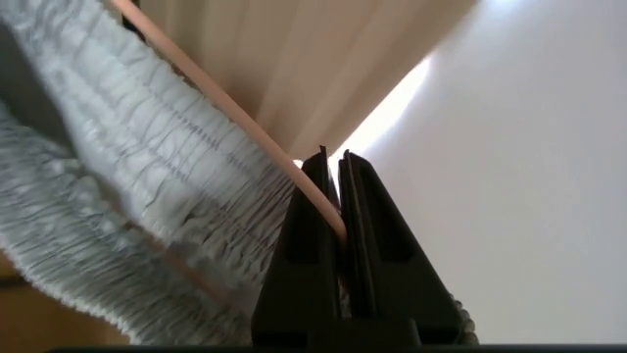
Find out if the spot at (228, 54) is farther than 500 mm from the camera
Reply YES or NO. YES
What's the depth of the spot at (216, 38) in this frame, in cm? Close to 71.2 cm.
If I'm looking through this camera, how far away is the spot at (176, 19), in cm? I'd say 64.2 cm.
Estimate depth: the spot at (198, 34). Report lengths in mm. Around 691 mm.
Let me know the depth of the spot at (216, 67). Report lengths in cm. The depth is 79.3 cm.
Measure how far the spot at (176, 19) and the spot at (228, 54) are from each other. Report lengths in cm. I get 14.3 cm.
